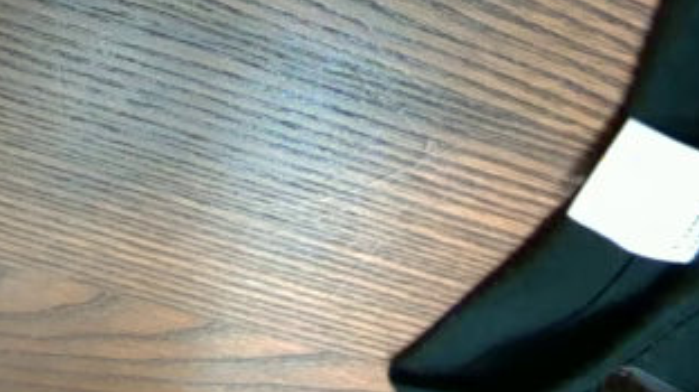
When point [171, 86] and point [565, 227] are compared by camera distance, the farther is point [565, 227].
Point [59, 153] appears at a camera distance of 159 millimetres.
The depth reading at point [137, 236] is 177 millimetres.
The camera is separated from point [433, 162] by 163 millimetres.
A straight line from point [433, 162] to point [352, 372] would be 81 millimetres long.
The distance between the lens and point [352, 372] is 216 millimetres.
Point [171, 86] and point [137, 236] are 47 millimetres apart.
